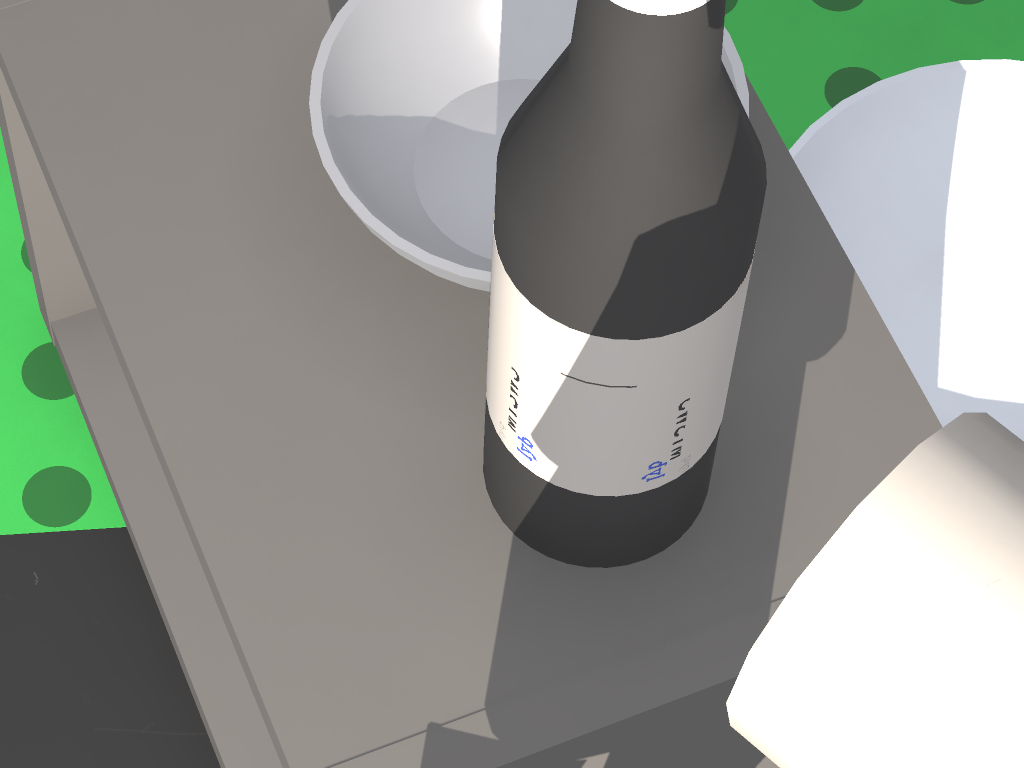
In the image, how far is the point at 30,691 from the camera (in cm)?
91.7

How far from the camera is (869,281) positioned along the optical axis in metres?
0.998

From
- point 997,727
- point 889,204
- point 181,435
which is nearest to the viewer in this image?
point 997,727

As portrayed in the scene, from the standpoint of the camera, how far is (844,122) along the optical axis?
39.06 inches

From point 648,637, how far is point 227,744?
21.2cm

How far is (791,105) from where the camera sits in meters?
1.040

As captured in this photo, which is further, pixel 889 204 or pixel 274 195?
pixel 889 204

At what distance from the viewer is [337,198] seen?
791mm

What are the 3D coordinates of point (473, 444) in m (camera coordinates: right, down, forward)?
(-0.010, 0.016, 0.754)

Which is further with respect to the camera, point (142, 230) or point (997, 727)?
point (142, 230)

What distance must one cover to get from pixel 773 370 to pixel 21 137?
0.837 feet

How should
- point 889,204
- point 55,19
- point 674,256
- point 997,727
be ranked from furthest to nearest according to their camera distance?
point 889,204, point 55,19, point 674,256, point 997,727

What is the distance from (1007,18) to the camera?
106.3 centimetres

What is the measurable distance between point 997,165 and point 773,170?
23.6 centimetres

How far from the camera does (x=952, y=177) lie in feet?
3.321

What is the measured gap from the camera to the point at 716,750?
76.3 centimetres

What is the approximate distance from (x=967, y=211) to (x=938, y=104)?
1.56 inches

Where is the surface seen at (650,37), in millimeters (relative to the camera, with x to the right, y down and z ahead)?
(27, -69, 565)

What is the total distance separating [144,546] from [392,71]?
0.211m

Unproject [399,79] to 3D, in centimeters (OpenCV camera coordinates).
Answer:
(-3.1, -8.5, 79.5)

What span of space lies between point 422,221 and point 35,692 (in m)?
0.236

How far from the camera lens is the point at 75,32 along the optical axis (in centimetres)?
81.6

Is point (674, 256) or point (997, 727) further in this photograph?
point (674, 256)
